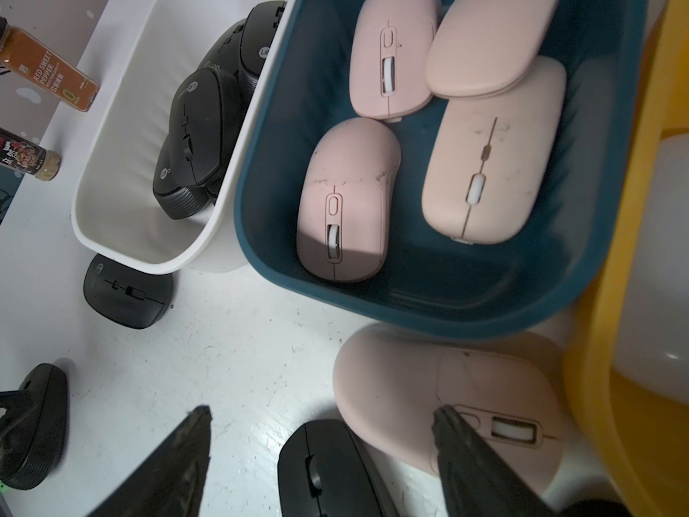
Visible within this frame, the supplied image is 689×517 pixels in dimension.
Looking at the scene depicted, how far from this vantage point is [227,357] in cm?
21.4

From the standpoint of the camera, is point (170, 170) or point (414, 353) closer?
point (414, 353)

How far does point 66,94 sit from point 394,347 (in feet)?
1.61

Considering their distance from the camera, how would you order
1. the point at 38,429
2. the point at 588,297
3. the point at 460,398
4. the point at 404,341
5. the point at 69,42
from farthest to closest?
1. the point at 69,42
2. the point at 38,429
3. the point at 404,341
4. the point at 460,398
5. the point at 588,297

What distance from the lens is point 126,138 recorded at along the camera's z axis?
24.1 cm

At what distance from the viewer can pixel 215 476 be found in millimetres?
197

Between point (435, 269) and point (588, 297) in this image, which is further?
point (435, 269)

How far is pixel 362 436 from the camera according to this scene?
15.3 cm

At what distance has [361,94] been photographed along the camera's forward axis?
0.20m

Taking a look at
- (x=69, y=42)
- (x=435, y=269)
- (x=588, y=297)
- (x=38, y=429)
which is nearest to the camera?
(x=588, y=297)

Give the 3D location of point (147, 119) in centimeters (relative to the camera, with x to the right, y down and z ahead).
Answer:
(-18.3, -12.1, 25.3)

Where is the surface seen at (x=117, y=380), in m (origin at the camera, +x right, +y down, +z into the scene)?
(-0.204, 0.102, 0.245)

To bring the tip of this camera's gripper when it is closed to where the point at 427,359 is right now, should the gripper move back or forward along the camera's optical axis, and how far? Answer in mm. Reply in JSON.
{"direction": "forward", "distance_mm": 46}

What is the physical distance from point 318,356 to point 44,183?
46.0 centimetres

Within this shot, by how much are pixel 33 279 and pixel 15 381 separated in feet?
0.36

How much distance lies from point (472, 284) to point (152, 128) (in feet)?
0.97

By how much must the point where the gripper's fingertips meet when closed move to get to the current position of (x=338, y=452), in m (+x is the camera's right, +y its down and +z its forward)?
(0.003, 0.048, 0.062)

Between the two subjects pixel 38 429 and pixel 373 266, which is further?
pixel 38 429

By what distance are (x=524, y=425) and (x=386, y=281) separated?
0.09 meters

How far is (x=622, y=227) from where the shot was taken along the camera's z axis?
4.01 inches

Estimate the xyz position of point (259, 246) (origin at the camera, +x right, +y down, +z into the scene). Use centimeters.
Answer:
(-4.7, -0.6, 15.6)

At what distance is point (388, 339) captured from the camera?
6.20 inches

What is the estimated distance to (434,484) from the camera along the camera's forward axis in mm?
158

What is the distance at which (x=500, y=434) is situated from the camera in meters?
0.13

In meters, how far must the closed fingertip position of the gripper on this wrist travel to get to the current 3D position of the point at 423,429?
0.06

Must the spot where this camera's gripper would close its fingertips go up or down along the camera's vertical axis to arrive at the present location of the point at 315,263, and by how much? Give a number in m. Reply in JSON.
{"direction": "up", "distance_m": 0.047}

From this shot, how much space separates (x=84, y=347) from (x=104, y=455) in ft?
0.33
